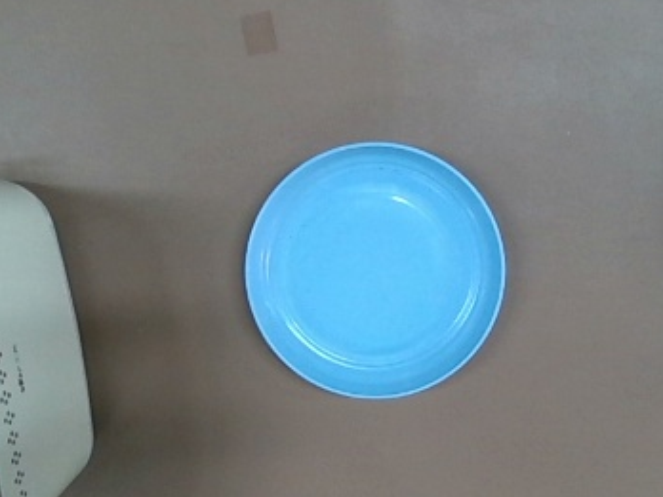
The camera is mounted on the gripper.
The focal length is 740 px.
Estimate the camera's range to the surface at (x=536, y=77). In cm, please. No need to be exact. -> The depth is 57 centimetres.
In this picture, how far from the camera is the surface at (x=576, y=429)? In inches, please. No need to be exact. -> It's about 24 inches away.
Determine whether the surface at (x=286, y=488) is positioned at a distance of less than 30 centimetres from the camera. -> no
